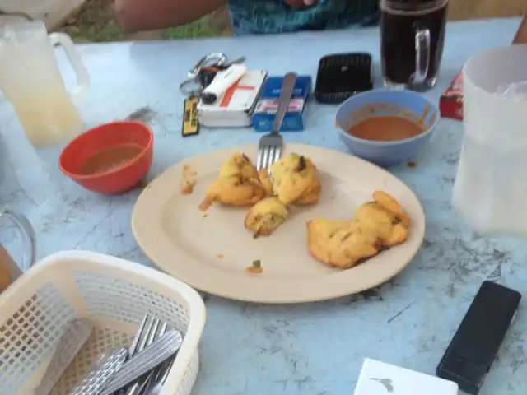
Which object, the golden fried snack at (359, 232) or the metal fork at (274, 137), has more distance to the camera? Answer in JSON.
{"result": "metal fork"}
Is the camera closer to the beige ceramic plate than to the bunch of keys? Answer in JSON.
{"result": true}
Let me know the depth of the red plastic bowl at (106, 142). (Unit: millimetres) Roughly is fine. Answer in JSON.
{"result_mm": 918}
Say the depth of point (27, 192). (Unit: millimetres) Roughly is fine. Answer in JSON.
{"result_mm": 925}
At what distance from the camera does the blue plastic bowl at (390, 108) appear in millimetres? Roughly is fine. Answer in JSON.
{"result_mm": 918}
What distance separates point (366, 11) from the camera in millimetres? Roughly is fine. Answer in JSON.
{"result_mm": 1209}
Along the viewing direction, how far away is point (240, 173) in millimetres? Roughly is fine. Answer in JSON.
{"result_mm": 850}
Straight-line distance, the golden fried snack at (359, 232) to the bunch of keys at (199, 85) in millimetres? Roughly is fine. Answer in JSON.
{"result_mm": 356}
